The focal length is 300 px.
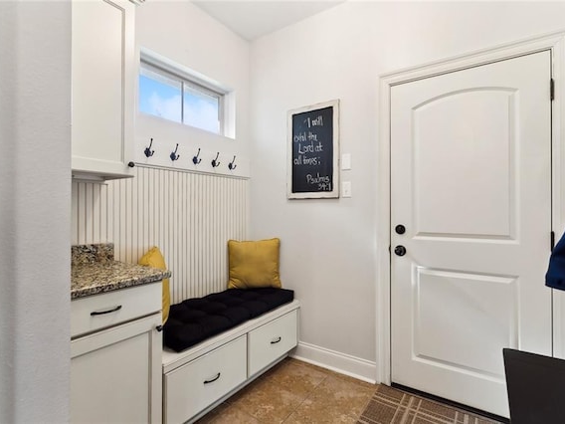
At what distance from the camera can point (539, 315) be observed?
162 cm

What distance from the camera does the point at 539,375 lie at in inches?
31.4

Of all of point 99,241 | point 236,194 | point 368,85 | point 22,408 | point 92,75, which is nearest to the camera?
point 22,408

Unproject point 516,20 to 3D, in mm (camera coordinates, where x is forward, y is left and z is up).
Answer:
(1678, -1258, 1031)

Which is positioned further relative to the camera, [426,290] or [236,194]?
[236,194]

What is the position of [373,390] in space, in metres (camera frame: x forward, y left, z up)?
(1.95, -0.58, -1.14)

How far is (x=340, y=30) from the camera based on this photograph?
2238mm

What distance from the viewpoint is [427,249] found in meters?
1.90

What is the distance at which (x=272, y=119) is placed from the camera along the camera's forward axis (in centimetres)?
256

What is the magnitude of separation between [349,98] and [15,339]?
7.25 ft

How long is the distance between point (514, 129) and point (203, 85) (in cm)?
212

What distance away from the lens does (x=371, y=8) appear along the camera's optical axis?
2102mm

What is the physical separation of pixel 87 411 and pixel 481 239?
2066 mm

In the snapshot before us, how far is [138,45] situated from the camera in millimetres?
1885

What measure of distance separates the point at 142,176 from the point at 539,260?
2.27m

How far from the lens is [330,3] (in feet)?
7.33

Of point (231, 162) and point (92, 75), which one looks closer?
point (92, 75)

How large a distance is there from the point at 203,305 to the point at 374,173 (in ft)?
4.71

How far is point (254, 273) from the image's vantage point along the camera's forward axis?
2382mm

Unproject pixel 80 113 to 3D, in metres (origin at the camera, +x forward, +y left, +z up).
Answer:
(1.28, 0.88, 0.42)

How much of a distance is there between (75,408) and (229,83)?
2328mm

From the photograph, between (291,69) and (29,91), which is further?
(291,69)

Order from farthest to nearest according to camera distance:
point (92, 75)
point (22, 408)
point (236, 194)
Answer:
point (236, 194), point (92, 75), point (22, 408)
